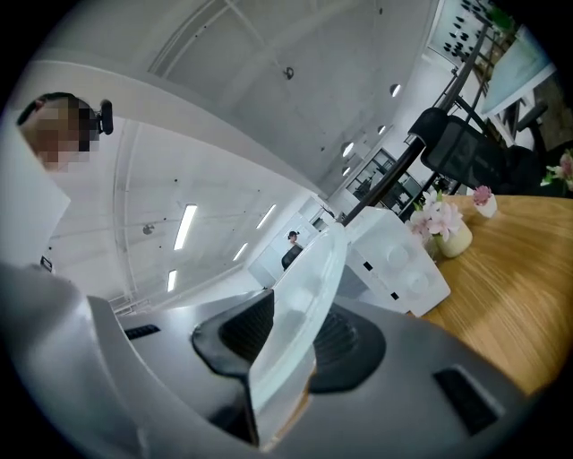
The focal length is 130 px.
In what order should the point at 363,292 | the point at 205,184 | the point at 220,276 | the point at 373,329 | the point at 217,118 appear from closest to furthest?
1. the point at 373,329
2. the point at 363,292
3. the point at 217,118
4. the point at 205,184
5. the point at 220,276

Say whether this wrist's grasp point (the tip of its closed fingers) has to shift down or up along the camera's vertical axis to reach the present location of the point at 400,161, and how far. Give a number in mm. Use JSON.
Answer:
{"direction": "up", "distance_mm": 425}

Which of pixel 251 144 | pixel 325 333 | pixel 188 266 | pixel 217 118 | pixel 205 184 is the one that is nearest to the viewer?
pixel 325 333

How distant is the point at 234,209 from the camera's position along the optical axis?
3.439m

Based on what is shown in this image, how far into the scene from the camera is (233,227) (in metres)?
3.919

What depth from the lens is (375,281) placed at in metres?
0.254

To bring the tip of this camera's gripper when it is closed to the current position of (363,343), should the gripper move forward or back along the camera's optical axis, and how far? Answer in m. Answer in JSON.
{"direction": "back", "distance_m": 0.062}

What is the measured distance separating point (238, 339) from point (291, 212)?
5.384 m

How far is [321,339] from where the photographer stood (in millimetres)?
80

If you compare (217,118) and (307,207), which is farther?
(307,207)

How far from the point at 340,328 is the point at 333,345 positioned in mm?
17

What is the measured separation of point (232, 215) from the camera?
3543 millimetres

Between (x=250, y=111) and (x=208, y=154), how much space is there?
3.405ft

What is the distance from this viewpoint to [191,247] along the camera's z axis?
3.079 meters

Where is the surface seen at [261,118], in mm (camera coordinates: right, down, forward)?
(-435, -1650, 1728)

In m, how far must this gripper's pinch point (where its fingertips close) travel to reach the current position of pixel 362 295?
0.455

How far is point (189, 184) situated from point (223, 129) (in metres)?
1.761

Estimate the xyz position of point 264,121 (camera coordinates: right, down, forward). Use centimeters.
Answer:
(-40.4, -165.0, 179.4)

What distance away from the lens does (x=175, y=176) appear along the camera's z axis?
176.9 centimetres

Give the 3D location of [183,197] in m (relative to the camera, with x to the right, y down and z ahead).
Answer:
(-2.022, -0.550, 2.159)

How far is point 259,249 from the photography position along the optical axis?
5.781m

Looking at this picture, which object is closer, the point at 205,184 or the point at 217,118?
the point at 217,118

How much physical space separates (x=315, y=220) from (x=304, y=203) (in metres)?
0.810

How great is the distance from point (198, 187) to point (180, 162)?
24.96 inches

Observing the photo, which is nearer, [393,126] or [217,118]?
[217,118]

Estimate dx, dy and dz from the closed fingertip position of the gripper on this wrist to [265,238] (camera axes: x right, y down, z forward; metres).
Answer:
(-1.059, 0.436, 5.622)

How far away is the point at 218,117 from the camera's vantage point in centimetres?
79.1
